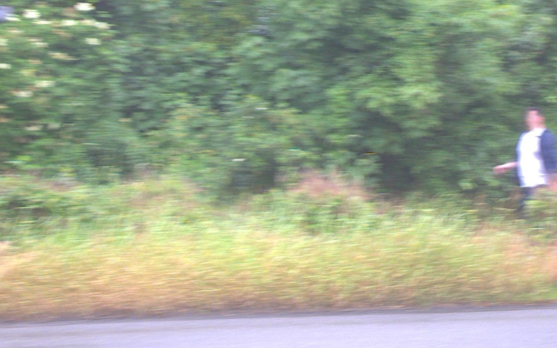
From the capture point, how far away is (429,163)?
20.7 m

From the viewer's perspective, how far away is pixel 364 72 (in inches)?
815

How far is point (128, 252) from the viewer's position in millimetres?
12960

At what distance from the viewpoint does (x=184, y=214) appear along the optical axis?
13.9m

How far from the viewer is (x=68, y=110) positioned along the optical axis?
69.7ft

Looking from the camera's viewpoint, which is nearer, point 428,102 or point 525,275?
point 525,275

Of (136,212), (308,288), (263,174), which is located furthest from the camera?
(263,174)

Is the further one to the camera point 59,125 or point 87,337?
point 59,125

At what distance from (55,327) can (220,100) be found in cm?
1098

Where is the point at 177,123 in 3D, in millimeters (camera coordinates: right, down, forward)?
(-1472, -739, 22578)

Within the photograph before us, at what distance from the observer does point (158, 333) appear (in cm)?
1239

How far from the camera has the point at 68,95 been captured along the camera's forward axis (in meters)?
21.1

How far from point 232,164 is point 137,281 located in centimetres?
818

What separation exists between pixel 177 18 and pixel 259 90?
1.76 meters

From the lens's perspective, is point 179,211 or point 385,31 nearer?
point 179,211

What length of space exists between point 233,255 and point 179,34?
404 inches

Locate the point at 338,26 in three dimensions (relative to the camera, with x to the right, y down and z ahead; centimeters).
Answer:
(80, -196, 2077)

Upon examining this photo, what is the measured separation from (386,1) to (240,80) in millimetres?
3877

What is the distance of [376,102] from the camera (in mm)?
19960

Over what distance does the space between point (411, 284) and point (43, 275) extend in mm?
3204

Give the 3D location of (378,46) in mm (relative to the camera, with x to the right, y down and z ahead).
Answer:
(1316, -1669, 20374)

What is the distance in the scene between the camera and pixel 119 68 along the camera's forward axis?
23.8m

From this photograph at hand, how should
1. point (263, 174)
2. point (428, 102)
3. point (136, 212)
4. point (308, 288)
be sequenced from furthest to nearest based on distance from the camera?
1. point (263, 174)
2. point (428, 102)
3. point (136, 212)
4. point (308, 288)
